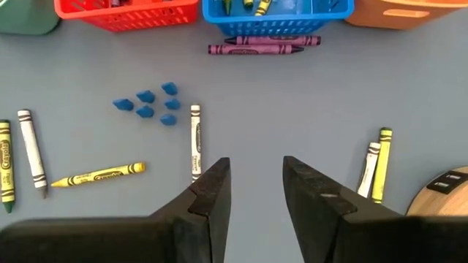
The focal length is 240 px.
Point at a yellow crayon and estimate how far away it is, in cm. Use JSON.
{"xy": [103, 174], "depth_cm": 22.5}
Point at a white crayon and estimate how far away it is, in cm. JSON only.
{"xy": [374, 145], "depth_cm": 22.0}
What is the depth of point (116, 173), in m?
0.225
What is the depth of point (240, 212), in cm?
22.6
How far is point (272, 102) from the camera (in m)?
0.230
